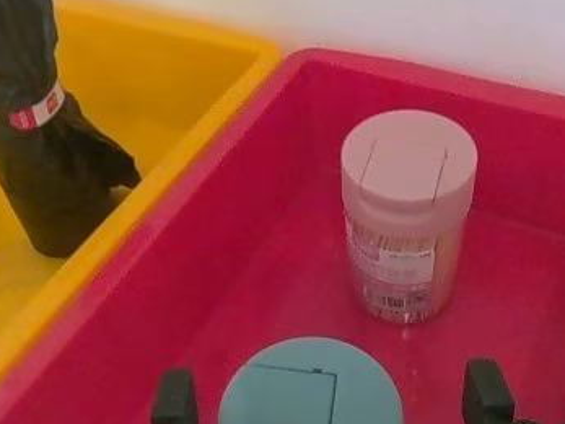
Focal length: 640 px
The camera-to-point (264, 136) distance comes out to 11.4 inches.
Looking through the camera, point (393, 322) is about 10.9 inches away.
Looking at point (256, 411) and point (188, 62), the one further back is point (188, 62).
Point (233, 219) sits 11.2 inches from the camera.
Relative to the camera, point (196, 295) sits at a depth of 10.8 inches.
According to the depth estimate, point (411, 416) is 9.8 inches from the camera.
